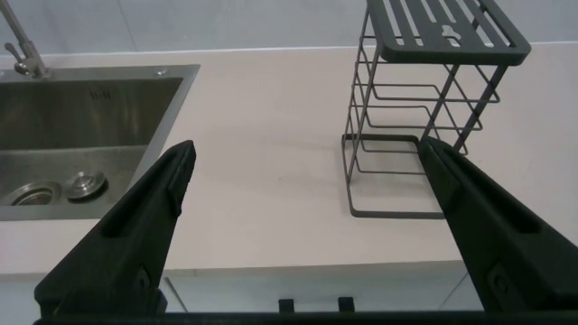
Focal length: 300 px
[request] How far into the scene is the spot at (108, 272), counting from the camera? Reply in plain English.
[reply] The spot at (108, 272) lies at roughly 2.6 inches from the camera.
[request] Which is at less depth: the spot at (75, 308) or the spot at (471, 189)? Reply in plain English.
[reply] Depth-wise, of the spot at (75, 308) and the spot at (471, 189), the nearer is the spot at (75, 308).
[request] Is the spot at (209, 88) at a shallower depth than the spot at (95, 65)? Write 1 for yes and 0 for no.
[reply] 1
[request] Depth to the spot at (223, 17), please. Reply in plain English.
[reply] Seen from the camera, the spot at (223, 17) lies at a depth of 26.0 inches.
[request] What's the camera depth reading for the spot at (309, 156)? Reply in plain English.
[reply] Judging by eye, the spot at (309, 156) is 15.9 inches from the camera.
